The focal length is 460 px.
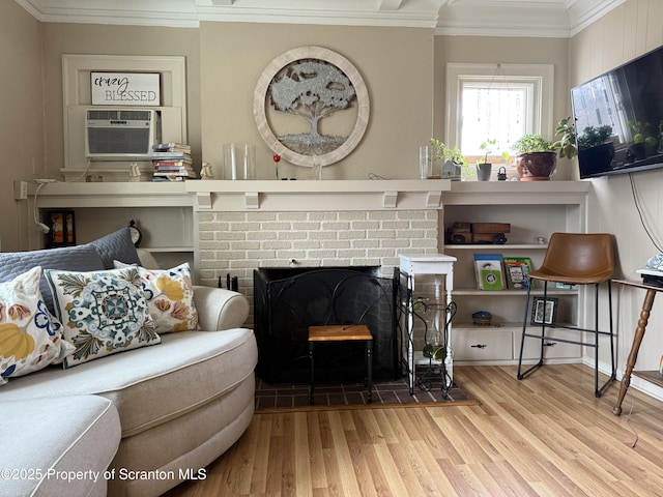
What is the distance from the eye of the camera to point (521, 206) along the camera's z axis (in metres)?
3.50

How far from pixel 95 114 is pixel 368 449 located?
9.22ft

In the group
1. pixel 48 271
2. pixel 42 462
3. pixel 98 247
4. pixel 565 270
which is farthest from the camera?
pixel 565 270

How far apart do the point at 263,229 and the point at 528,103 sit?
2253 millimetres

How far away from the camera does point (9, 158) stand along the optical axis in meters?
2.75

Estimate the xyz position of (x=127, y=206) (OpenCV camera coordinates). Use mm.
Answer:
(-1375, -283, 3074)

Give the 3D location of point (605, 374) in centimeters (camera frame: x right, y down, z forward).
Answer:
(185, 85, 308)

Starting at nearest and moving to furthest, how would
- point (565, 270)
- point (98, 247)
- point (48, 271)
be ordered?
point (48, 271)
point (98, 247)
point (565, 270)

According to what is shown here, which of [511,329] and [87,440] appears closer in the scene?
[87,440]

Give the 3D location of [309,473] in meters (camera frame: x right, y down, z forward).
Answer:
(-0.09, 0.92, 1.85)

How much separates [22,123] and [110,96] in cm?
59

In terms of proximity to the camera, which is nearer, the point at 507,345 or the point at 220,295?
the point at 220,295

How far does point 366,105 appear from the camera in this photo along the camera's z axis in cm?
314

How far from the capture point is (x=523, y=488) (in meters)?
1.75

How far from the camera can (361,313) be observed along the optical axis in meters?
2.92

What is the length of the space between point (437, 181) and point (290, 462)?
1958mm

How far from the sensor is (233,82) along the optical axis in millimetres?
3084

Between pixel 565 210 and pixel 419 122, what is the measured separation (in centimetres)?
136

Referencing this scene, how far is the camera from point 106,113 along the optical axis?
10.4 feet

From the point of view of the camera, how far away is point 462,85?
11.3 feet

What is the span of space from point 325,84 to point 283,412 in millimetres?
2139

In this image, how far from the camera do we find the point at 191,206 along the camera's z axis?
3211 mm

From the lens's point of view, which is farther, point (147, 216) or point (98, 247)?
point (147, 216)
